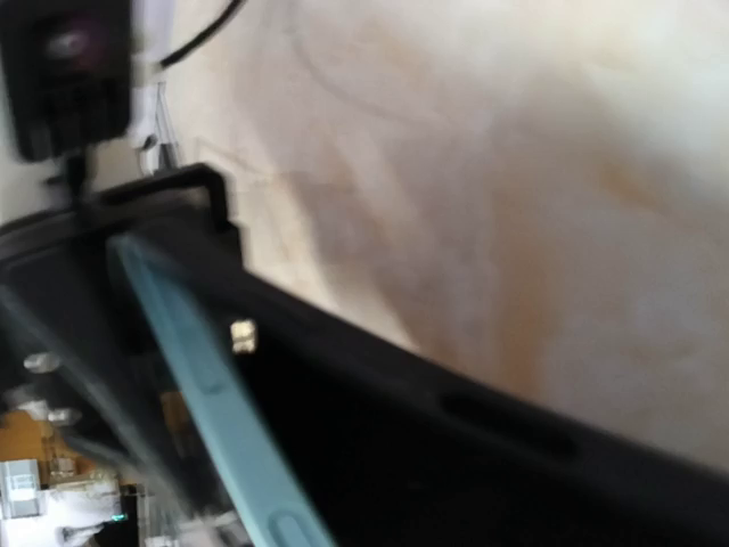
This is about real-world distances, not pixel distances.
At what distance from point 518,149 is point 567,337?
0.043 m

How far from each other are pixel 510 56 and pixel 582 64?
2.2 cm

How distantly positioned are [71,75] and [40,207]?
0.073 metres

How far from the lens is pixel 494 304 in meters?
0.138

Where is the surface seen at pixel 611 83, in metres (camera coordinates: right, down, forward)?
(0.048, -0.036, 0.103)

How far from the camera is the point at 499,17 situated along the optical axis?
0.129 meters

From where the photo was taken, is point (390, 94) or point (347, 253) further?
point (347, 253)

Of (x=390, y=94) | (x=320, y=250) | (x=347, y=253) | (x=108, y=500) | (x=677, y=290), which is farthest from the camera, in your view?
(x=108, y=500)

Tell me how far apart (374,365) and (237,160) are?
27.6 cm

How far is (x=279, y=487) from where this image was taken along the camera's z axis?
0.080 m

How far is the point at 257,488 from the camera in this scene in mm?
79

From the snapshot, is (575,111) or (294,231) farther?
(294,231)

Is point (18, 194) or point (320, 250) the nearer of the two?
point (18, 194)

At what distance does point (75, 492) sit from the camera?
3195 mm

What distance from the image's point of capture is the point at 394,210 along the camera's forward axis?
0.178 meters

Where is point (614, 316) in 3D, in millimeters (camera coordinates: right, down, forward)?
(49, 8, 106)

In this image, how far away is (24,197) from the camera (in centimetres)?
18.1

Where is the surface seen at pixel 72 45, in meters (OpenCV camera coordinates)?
(-0.065, -0.052, 0.119)

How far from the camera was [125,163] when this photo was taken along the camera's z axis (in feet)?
0.585

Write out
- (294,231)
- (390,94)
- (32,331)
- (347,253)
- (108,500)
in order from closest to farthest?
(32,331)
(390,94)
(347,253)
(294,231)
(108,500)

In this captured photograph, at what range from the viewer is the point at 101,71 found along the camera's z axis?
12.9cm

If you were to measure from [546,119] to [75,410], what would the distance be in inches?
5.75

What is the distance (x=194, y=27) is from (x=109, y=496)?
343.8 cm
